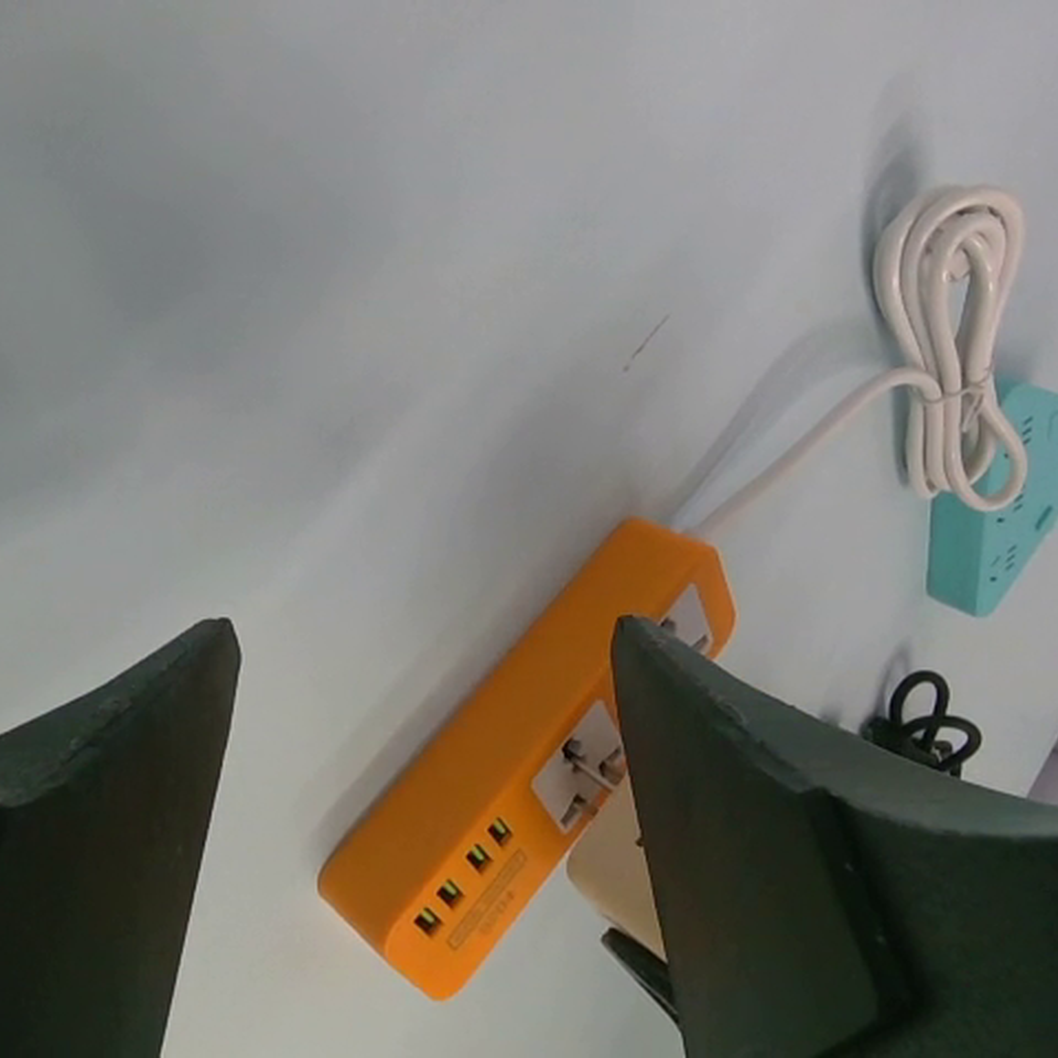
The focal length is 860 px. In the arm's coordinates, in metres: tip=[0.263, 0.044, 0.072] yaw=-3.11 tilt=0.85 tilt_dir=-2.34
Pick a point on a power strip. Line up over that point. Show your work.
Power strip: at (459, 843)
Going straight down, the gripper lands at: (242, 543)
Offset right in the picture ≈ 0.043 m
Offset up in the picture ≈ -0.088 m
Picture right, in the arm's axes = (cos(yaw), sin(yaw)) = (cos(-3.11), sin(-3.11)) = (-1.000, -0.032)
Picture up, in the arm's axes = (-sin(yaw), cos(yaw)) = (0.032, -1.000)
Move = offset right × picture right + offset up × picture up = 0.043 × (-1.000, -0.032) + (-0.088) × (0.032, -1.000) = (-0.046, 0.087) m
New position = tip + move = (0.263, 0.044) + (-0.046, 0.087) = (0.217, 0.131) m
Distance to move = √((-0.046)² + 0.087²) = 0.098 m
Lined up to begin with (within 0.02 m)? 0.098 ≥ 0.02, so no
